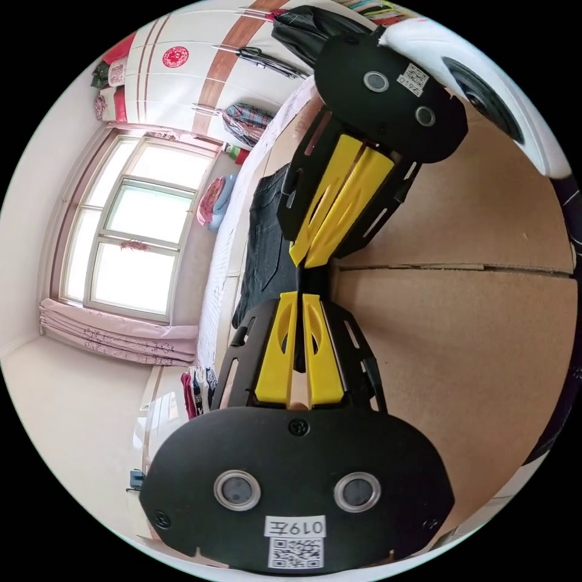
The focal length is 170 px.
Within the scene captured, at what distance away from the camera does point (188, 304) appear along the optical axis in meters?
2.238

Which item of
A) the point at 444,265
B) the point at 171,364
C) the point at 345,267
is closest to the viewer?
the point at 444,265

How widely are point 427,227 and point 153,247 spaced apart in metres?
3.137

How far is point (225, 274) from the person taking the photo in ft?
3.623

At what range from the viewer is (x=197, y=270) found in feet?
7.500

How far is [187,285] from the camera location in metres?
2.233

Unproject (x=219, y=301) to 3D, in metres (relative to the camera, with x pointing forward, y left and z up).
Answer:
(1.145, 0.523, -0.040)

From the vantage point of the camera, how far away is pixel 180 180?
2.195 meters

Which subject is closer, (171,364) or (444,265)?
(444,265)

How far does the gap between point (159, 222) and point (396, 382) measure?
328.7 centimetres

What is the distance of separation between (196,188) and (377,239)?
332.2 cm

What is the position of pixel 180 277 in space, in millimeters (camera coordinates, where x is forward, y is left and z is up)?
(2181, 1649, 254)

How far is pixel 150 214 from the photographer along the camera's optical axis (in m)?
2.032

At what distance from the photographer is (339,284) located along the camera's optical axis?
0.733 feet

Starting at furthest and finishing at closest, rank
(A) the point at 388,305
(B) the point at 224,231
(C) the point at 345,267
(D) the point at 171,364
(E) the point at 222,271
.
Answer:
(D) the point at 171,364 → (B) the point at 224,231 → (E) the point at 222,271 → (C) the point at 345,267 → (A) the point at 388,305

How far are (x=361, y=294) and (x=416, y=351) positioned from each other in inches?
3.49

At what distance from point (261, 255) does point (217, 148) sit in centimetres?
348.8

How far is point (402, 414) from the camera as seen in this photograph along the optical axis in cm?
12.2

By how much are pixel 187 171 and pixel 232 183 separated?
4.516ft

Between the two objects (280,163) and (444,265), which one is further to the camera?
(280,163)

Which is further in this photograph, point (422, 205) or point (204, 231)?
point (204, 231)

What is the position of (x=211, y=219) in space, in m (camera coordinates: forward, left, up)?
(1.904, 1.029, 0.954)

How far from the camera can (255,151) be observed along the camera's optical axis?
49.34 inches
